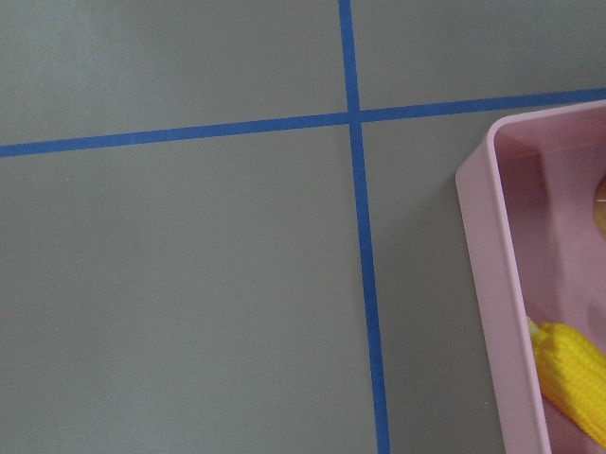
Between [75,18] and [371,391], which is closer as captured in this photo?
[371,391]

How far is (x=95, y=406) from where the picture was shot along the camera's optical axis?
364mm

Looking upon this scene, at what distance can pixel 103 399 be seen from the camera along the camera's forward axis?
36.4 centimetres

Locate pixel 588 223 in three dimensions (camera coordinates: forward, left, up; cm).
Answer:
(34.6, -22.5, 0.5)

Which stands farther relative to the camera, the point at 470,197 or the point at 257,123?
the point at 257,123

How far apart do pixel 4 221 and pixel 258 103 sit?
0.239m

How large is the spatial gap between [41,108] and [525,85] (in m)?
0.407

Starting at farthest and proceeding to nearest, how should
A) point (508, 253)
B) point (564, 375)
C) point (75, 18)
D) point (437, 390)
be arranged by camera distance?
point (75, 18) > point (437, 390) > point (564, 375) > point (508, 253)

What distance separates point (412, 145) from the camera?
36.0 cm

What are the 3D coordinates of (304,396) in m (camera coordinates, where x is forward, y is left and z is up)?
(0.355, -0.001, -0.135)

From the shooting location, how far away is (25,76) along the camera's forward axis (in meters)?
0.381

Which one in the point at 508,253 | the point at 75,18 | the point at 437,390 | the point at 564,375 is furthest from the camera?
the point at 75,18

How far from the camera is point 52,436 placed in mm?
364

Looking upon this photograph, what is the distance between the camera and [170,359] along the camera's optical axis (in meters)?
0.362

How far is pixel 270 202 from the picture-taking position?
0.364 m

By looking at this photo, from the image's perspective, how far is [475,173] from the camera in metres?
0.295

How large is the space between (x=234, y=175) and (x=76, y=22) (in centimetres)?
19.5

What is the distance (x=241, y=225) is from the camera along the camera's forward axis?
1.197ft

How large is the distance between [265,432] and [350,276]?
0.144m

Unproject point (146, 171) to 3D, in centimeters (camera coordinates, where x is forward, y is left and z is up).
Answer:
(37.1, 13.2, 4.9)

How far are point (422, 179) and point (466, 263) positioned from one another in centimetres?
7.6

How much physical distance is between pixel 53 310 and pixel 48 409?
0.082 m

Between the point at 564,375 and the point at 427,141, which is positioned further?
the point at 427,141
